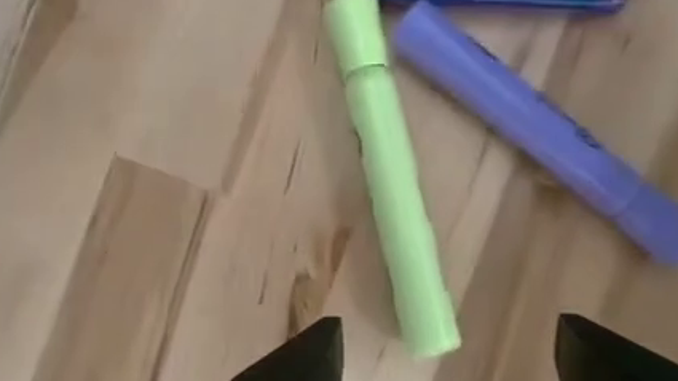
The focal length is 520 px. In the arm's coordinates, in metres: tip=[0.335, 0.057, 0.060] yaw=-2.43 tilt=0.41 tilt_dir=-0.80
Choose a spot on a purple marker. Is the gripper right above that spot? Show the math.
Purple marker: pixel (541, 128)
Going straight down, the gripper lands at: (446, 317)
Gap right in the picture: about 0.031 m
Gap up in the picture: about 0.059 m
Picture right, in the arm's axes = (cos(yaw), sin(yaw)) = (cos(-2.43), sin(-2.43)) = (-0.757, -0.653)
Picture up, in the arm's axes = (-sin(yaw), cos(yaw)) = (0.653, -0.757)
Move = gap right * picture right + gap up * picture up = 0.031 * (-0.757, -0.653) + 0.059 * (0.653, -0.757) = (0.015, -0.065) m
Target = tip + move = (0.335, 0.057) + (0.015, -0.065) = (0.350, -0.008) m
Distance to move = sqrt(0.015^2 + (-0.065)^2) = 0.067 m
Lined up (within 0.02 m)? 0.067 >= 0.02, so no
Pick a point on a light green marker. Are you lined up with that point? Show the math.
Light green marker: pixel (390, 168)
Going straight down, the gripper lands at: (446, 317)
Gap right in the picture: about -0.017 m
Gap up in the picture: about 0.046 m
Picture right, in the arm's axes = (cos(yaw), sin(yaw)) = (cos(-2.43), sin(-2.43)) = (-0.757, -0.653)
Picture up, in the arm's axes = (-sin(yaw), cos(yaw)) = (0.653, -0.757)
Move = gap right * picture right + gap up * picture up = -0.017 * (-0.757, -0.653) + 0.046 * (0.653, -0.757) = (0.043, -0.024) m
Target = tip + move = (0.335, 0.057) + (0.043, -0.024) = (0.378, 0.033) m
Distance to move = sqrt(0.043^2 + (-0.024)^2) = 0.049 m
Lined up (within 0.02 m)? 0.049 >= 0.02, so no
